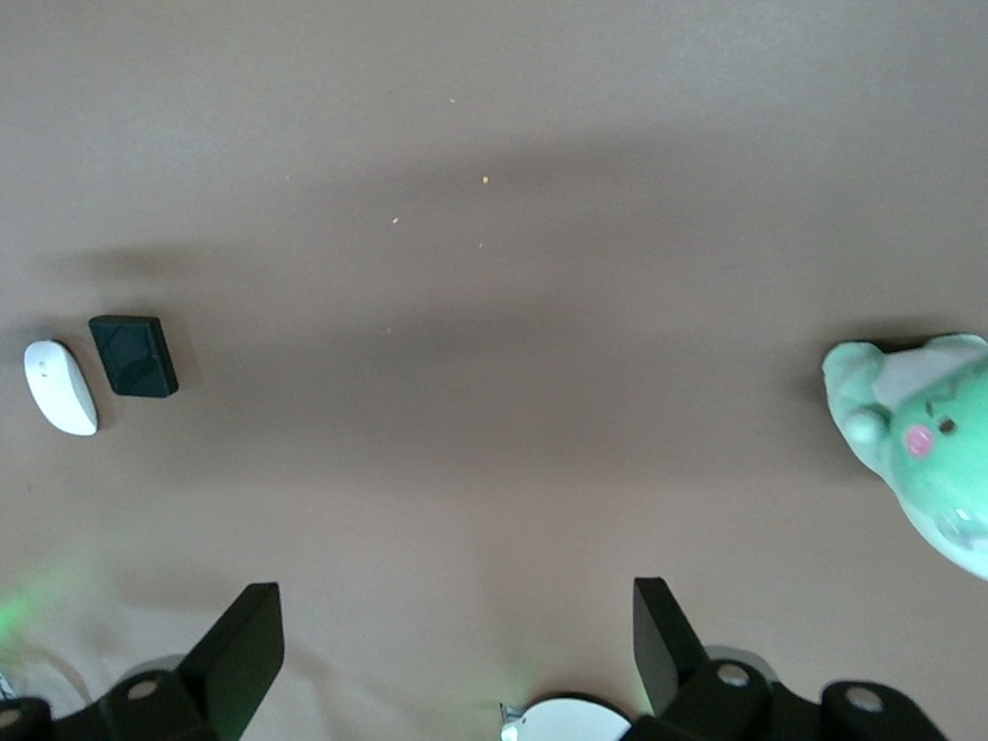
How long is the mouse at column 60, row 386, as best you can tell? 4.5 inches
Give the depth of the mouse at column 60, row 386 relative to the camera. 24.8 inches
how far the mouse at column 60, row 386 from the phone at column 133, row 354 4.7 inches
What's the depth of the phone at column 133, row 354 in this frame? 23.0 inches
